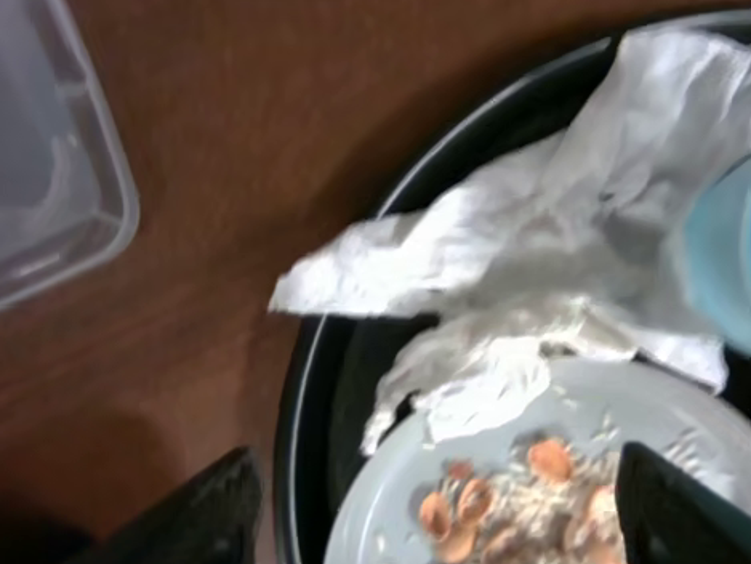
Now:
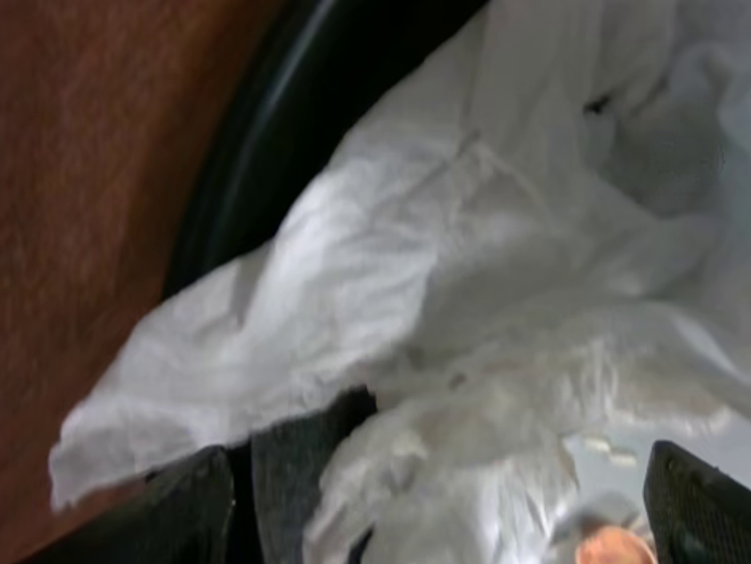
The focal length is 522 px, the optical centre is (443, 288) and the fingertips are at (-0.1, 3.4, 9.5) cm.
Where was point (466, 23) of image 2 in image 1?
[553, 131]
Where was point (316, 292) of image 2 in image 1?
[437, 244]
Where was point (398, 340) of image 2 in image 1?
[467, 286]
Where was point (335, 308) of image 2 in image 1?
[444, 256]
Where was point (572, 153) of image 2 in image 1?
[586, 215]
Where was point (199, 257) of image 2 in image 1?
[380, 205]
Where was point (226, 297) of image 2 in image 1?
[391, 230]
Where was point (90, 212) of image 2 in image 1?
[305, 172]
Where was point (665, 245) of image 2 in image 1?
[623, 277]
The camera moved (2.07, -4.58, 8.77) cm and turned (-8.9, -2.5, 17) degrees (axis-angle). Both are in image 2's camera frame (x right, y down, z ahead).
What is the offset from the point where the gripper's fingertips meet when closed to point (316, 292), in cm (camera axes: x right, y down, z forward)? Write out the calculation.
In image 1: (437, 244)
Lens distortion: small
With the camera's turn undone = (437, 244) rotated by (8.9, 2.5, -17) degrees = (435, 162)
Shift in y = 162 - 292 = -130 px
Pixels from centre = 162 - 288 = -126 px
Depth = (focal length × move down - pixels from centre × move ahead) / shift = (522 × (-4.58) - (-126) × 8.77) / (-130) = (-2390.76 - (-1105.02)) / (-130) = -1285.74 / (-130) = 9.9 cm
Right of the camera = (x - centre x) × depth / focal length = (316 - 443) × 9.9 / 522 = -2.4 cm
Down from the camera = (y - centre y) × depth / focal length = (292 - 288) × 9.9 / 522 = 0.1 cm
From the fingertips = (right, down, depth) - fingertips = (-2.4, 0.1, 9.9) - (-0.1, 3.4, 9.5) = (-2.3, -3.3, 0.4) cm
Would the fingertips close on that exact spot? no
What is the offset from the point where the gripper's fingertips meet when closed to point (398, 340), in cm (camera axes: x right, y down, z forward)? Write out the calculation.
In image 1: (467, 286)
Lens distortion: small
With the camera's turn undone = (467, 286) rotated by (8.9, 2.5, -17) degrees = (476, 195)
Shift in y = 195 - 340 = -145 px
Pixels from centre = 195 - 288 = -93 px
Depth = (focal length × move down - pixels from centre × move ahead) / shift = (522 × (-4.58) - (-93) × 8.77) / (-145) = (-2390.76 - (-815.61)) / (-145) = -1575.15 / (-145) = 10.9 cm
Right of the camera = (x - centre x) × depth / focal length = (398 - 443) × 10.9 / 522 = -0.9 cm
Down from the camera = (y - centre y) × depth / focal length = (340 - 288) × 10.9 / 522 = 1.1 cm
From the fingertips = (right, down, depth) - fingertips = (-0.9, 1.1, 10.9) - (-0.1, 3.4, 9.5) = (-0.8, -2.3, 1.4) cm
Would the fingertips close on that exact spot? no
